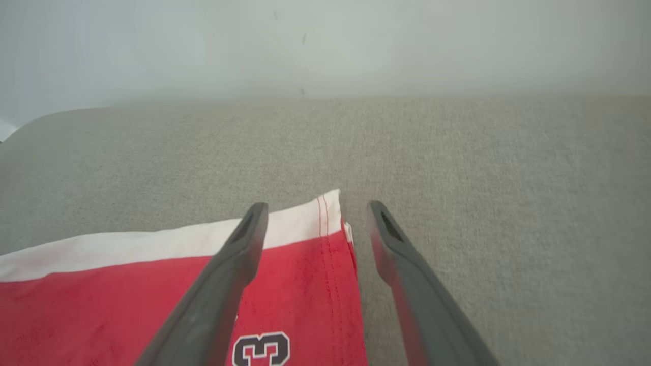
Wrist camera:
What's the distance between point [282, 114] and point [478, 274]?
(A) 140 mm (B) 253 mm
(B)
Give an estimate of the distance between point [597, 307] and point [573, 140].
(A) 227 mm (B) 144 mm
(B)
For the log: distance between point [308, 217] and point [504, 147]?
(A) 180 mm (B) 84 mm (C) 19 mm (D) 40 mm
(A)
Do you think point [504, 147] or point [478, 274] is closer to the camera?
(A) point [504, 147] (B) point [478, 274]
(B)
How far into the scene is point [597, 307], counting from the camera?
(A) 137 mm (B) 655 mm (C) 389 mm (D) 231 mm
(A)
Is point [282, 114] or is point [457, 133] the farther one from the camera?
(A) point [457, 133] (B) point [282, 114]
(B)
